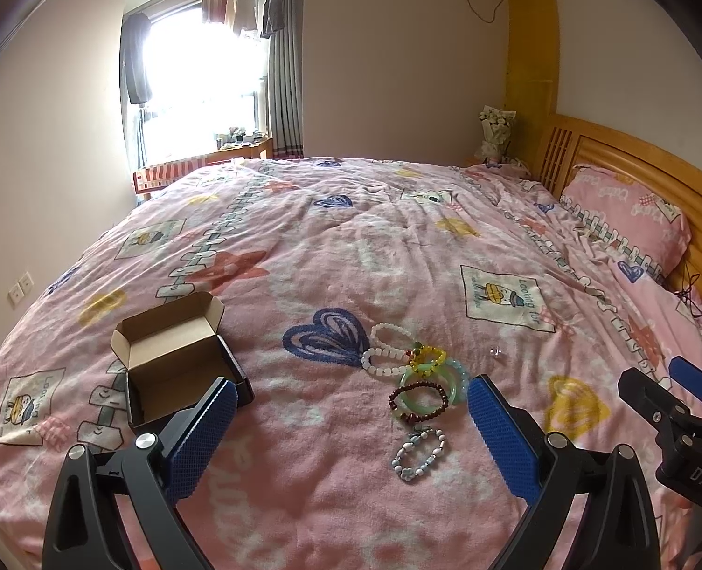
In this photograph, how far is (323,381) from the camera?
1.136ft

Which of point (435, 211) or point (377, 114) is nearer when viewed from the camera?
point (435, 211)

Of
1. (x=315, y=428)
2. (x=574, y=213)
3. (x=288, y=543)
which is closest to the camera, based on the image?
(x=288, y=543)

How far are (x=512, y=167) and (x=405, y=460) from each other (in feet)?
5.665

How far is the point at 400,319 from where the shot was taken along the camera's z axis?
44.4 centimetres

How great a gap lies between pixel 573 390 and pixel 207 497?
493mm

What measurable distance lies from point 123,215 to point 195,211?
1.535m

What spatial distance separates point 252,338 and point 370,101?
1.911 meters

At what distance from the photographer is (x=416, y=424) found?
0.301 meters

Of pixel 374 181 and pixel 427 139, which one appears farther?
pixel 427 139

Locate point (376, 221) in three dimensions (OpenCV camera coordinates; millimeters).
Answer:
(66, -170, 748)

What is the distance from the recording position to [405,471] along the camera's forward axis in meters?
0.247

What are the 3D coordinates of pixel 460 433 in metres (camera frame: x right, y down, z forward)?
(0.129, 0.172, 0.287)

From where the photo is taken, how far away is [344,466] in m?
0.254

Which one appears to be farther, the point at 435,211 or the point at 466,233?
the point at 435,211

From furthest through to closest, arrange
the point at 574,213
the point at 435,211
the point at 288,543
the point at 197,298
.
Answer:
the point at 574,213 > the point at 435,211 > the point at 197,298 > the point at 288,543

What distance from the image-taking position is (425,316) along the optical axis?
0.441m

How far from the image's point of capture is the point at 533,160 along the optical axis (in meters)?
1.439

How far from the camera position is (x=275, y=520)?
0.196m

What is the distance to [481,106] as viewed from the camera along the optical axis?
1674mm

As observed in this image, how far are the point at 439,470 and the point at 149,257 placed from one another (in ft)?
2.352

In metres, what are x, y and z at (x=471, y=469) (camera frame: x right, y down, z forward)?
(0.132, 0.196, 0.243)

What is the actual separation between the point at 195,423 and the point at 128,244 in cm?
80.1
